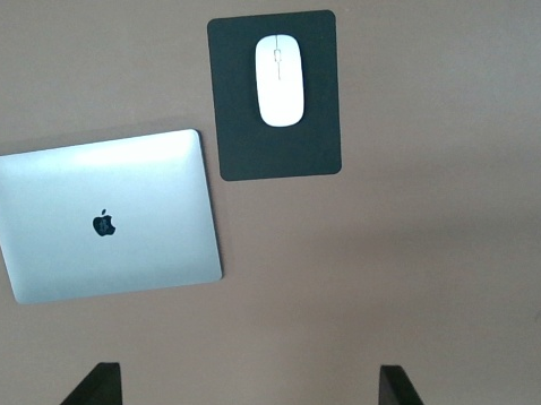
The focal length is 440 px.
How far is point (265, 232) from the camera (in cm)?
61.4
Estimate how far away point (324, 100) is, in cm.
57.7
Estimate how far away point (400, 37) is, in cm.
56.1
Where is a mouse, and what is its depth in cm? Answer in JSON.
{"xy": [280, 80], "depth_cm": 55.1}
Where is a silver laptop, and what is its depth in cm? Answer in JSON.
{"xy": [104, 217], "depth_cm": 60.5}
